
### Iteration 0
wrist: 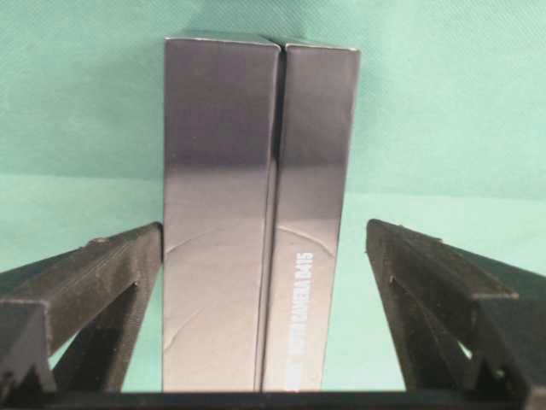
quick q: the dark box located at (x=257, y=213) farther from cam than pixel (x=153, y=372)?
no


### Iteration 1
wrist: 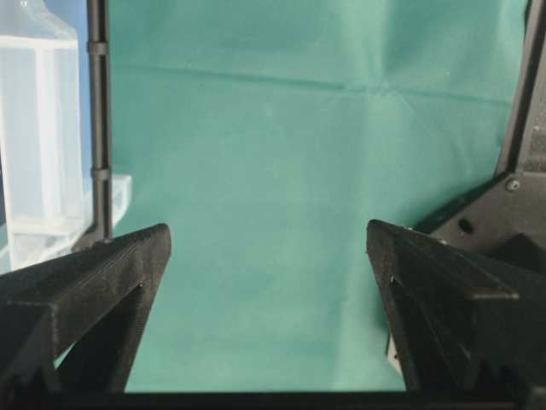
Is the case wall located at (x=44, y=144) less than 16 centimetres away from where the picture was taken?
no

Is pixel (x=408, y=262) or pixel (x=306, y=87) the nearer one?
pixel (x=408, y=262)

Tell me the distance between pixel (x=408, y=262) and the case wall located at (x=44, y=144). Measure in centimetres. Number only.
14.4


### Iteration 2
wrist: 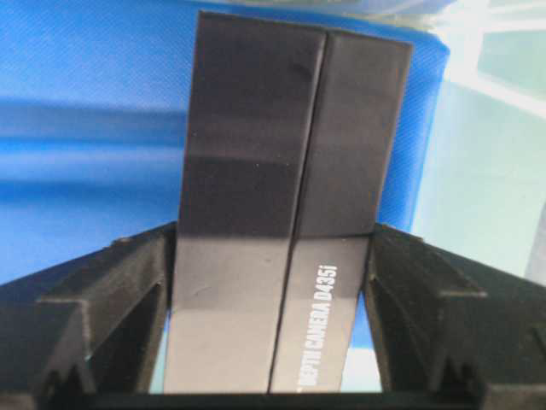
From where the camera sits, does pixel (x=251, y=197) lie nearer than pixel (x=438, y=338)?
no

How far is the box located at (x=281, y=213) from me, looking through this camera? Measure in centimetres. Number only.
14.4

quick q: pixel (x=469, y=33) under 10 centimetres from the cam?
no

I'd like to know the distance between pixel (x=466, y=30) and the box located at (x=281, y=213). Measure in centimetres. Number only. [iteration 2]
12.6

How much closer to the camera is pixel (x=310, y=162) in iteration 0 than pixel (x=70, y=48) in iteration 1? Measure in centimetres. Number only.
4.1

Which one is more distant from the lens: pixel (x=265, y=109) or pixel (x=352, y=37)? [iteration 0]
pixel (x=352, y=37)

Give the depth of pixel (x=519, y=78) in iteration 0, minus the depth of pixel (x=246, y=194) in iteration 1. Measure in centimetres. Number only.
-13.6

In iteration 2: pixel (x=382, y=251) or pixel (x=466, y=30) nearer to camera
pixel (x=382, y=251)

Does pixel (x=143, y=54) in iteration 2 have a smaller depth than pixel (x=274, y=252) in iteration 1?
yes

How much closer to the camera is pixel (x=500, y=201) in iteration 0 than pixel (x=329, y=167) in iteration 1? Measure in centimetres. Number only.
11.1

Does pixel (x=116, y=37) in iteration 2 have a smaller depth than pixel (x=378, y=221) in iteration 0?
no

